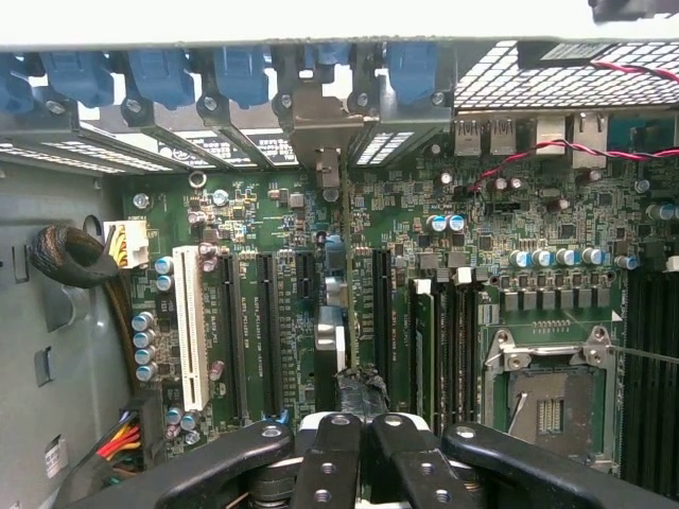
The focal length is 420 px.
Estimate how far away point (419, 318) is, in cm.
21.8
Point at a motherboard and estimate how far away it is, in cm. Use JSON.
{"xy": [480, 297], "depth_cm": 23.0}
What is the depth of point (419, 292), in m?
0.21
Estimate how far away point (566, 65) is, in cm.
9.6
